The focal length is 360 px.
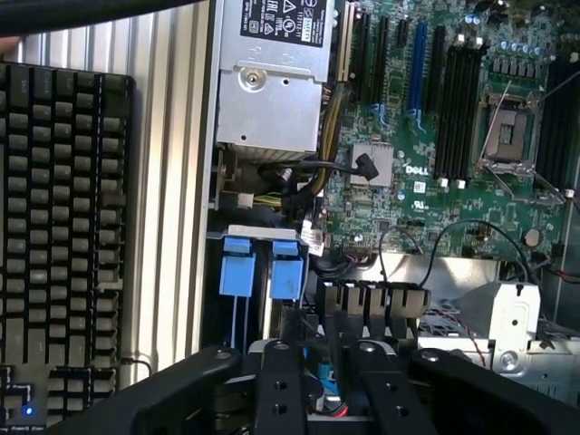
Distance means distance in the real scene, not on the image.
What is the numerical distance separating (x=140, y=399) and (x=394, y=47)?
0.397m

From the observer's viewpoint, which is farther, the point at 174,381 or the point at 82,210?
the point at 82,210

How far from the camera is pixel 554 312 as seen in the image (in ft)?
1.391

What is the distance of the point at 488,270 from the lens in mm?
427

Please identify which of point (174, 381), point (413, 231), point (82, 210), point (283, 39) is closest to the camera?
point (174, 381)

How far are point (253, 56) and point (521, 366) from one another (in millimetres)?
364

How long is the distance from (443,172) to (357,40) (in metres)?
0.168

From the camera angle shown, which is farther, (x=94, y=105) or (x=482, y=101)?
(x=482, y=101)

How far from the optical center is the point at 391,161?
14.77 inches

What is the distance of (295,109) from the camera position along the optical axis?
8.69 inches

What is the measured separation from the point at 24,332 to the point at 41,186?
5.69 inches

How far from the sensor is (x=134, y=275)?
38.2 centimetres

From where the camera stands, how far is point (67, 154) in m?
0.330

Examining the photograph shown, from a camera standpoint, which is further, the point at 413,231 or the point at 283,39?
the point at 413,231

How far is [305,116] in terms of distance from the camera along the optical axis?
0.222 metres

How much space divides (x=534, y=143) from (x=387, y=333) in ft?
0.935

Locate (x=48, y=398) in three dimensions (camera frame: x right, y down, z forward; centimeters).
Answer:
(-24.0, 17.6, 35.1)

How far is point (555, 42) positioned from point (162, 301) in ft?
1.725

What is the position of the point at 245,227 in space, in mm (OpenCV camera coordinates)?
(-29, 4, 235)

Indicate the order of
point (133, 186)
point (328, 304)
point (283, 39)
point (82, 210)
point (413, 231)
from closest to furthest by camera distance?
point (283, 39), point (328, 304), point (82, 210), point (133, 186), point (413, 231)

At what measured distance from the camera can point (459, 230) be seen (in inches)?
16.00

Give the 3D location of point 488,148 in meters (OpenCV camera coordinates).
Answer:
(0.223, -0.082, 0.398)

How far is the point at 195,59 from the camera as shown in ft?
1.210
